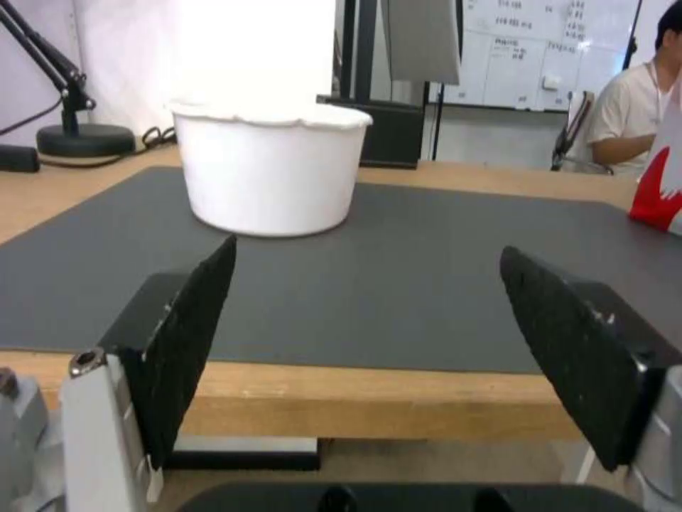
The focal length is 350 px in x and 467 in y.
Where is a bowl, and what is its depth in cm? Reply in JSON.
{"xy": [270, 170], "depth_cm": 33.9}
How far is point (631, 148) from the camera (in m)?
1.683
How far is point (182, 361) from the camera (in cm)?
9.6
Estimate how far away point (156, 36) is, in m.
0.734
